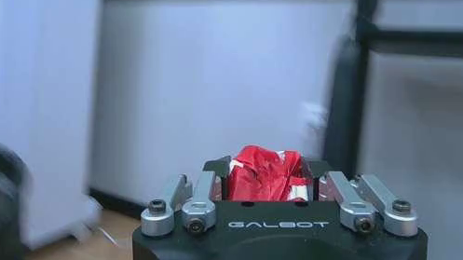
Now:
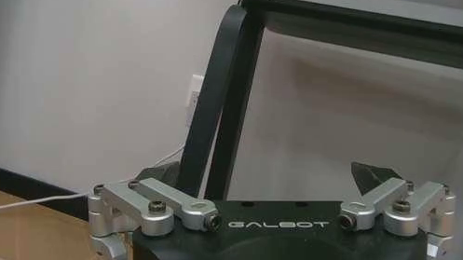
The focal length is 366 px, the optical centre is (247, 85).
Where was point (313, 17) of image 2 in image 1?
[430, 41]
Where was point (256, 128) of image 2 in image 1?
[375, 151]
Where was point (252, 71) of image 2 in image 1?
[367, 97]
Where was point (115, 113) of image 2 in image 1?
[235, 146]
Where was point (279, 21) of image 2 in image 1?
[391, 47]
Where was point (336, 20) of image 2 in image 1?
[457, 42]
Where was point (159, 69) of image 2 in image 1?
[272, 102]
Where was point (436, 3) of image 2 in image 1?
out of view
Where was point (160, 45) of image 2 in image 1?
[270, 79]
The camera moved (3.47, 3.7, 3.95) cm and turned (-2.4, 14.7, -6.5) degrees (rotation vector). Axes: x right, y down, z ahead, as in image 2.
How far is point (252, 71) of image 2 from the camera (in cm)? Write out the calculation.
In image 1: (367, 97)
Lens distortion: small
With the camera's turn undone = (367, 97) rotated by (2.4, -14.7, 6.5) degrees = (268, 89)
Parallax in y = 89 - 71 = 18 px
Pixels from centre = 89 - 85 = 4 px
Depth = (focal length × move down - pixels from centre × move ahead) / parallax = (366 × 3.7 - 4 × 3.95) / 18 = (1354.2 - 15.8) / 18 = 1338.4 / 18 = 74.4 cm
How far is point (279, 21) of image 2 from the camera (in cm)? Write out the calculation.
In image 1: (391, 47)
Lens distortion: small
With the camera's turn undone = (391, 47) rotated by (2.4, -14.7, 6.5) degrees = (295, 45)
Parallax in y = 45 - 21 = 24 px
Pixels from centre = 45 - 85 = -40 px
Depth = (focal length × move down - pixels from centre × move ahead) / parallax = (366 × 3.7 - (-40) × 3.95) / 24 = (1354.2 - (-158)) / 24 = 1512.2 / 24 = 63.0 cm
